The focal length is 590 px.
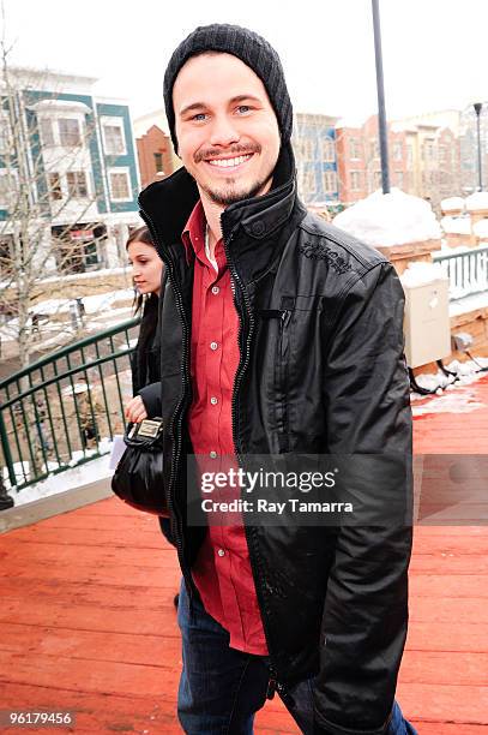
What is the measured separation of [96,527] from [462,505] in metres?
2.29

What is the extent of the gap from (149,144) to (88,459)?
117 feet

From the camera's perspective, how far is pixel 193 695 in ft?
5.17

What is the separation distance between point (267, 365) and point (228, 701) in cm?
97

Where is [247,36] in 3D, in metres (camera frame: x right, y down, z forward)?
(0.01, -0.72, 1.28)

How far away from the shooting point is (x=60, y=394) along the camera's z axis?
15.3ft

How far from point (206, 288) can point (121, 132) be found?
30540 mm

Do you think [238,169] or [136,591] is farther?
[136,591]

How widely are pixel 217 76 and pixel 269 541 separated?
100 centimetres

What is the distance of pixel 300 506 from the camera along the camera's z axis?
124 cm

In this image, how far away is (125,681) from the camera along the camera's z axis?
245 cm

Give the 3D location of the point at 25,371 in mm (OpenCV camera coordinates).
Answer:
(-1610, 31, 4324)

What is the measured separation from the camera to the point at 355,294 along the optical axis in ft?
3.76

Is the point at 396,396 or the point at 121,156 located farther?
the point at 121,156

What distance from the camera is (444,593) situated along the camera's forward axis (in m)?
2.79

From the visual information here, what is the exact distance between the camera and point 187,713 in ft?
5.28

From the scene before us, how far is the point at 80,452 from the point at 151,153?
117 ft

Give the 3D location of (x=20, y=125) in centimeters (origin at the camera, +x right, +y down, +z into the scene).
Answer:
(-569, -617, 1496)

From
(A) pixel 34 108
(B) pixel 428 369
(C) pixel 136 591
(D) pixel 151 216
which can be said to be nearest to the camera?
(D) pixel 151 216

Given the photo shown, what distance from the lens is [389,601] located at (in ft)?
3.74

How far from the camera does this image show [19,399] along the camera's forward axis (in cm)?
426

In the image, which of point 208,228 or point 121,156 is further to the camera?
point 121,156

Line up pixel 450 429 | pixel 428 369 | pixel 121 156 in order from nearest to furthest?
pixel 450 429, pixel 428 369, pixel 121 156
